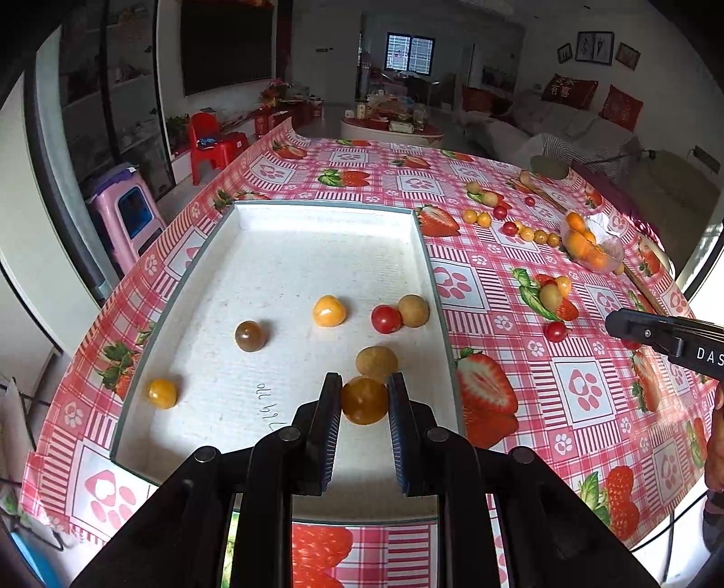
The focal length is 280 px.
The distance between the lens and the surface at (421, 354) is 0.21m.
The direct distance between the surface at (343, 108) and the surface at (421, 354) works out to 5.06m.
Between the surface at (343, 108) and the surface at (321, 130), the one that lies farther from the camera is the surface at (343, 108).
From where the picture was taken, the surface at (246, 114) is about 2.24m away.
The surface at (557, 409) and the surface at (244, 99) differ in depth, and the closer of them is the surface at (557, 409).
In this image, the depth of the surface at (256, 340) is roughly 0.19m.
